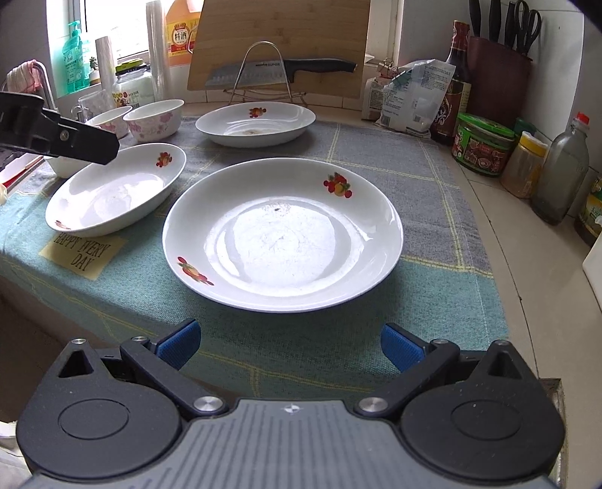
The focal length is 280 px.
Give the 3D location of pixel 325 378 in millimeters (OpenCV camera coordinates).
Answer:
(21, 76, 163)

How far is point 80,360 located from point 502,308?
0.27m

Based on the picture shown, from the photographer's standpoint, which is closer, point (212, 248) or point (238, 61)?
point (212, 248)

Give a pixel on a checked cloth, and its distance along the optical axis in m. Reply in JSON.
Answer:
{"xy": [433, 286], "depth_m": 0.203}

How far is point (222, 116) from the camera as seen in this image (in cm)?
42.8

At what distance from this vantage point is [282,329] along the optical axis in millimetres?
177

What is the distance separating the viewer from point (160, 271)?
21.0 cm

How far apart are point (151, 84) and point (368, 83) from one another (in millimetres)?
510

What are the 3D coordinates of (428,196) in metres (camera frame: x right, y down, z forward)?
(0.161, -0.071, 0.297)

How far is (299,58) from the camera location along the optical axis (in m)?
0.43

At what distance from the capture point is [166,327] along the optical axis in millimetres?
179

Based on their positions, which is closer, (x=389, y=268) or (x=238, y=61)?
(x=389, y=268)

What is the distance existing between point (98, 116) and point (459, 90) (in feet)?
2.32

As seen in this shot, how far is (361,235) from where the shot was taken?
0.23m

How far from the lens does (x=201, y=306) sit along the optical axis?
0.19 meters

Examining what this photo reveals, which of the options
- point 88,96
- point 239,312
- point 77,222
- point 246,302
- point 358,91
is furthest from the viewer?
point 88,96

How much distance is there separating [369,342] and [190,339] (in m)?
0.11

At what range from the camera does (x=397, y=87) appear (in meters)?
0.41
